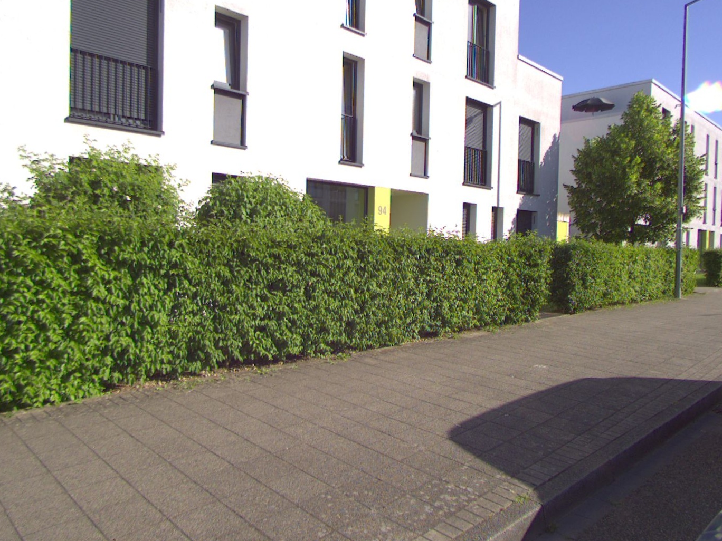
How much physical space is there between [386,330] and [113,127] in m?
5.09

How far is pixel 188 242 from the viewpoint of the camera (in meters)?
4.83

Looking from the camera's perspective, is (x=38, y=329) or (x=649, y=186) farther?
(x=649, y=186)

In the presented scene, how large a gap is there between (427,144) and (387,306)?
24.4 feet

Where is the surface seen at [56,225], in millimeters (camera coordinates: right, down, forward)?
(-2448, -342, 4015)

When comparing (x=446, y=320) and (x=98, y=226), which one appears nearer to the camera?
(x=98, y=226)

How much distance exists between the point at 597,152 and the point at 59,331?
18.3m

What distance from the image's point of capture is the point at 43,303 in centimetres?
400

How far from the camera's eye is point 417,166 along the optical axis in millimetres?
13223

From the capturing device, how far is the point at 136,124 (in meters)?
8.19

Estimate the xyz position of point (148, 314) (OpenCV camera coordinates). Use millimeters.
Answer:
(-1935, 382, 4629)

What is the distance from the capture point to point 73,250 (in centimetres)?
408

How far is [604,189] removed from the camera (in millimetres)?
17482

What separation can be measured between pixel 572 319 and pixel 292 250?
6511 millimetres

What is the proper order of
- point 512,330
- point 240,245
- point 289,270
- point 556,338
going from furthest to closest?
point 512,330 → point 556,338 → point 289,270 → point 240,245

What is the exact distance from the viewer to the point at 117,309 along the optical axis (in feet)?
14.6

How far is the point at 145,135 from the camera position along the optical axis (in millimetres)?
8091

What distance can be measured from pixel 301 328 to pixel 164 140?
4.39 m

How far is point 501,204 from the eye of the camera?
642 inches

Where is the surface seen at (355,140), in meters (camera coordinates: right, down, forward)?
(-0.14, -2.84, 11.83)

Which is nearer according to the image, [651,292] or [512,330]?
[512,330]

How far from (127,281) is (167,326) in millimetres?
565

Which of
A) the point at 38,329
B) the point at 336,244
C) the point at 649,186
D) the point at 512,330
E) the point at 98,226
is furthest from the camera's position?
the point at 649,186
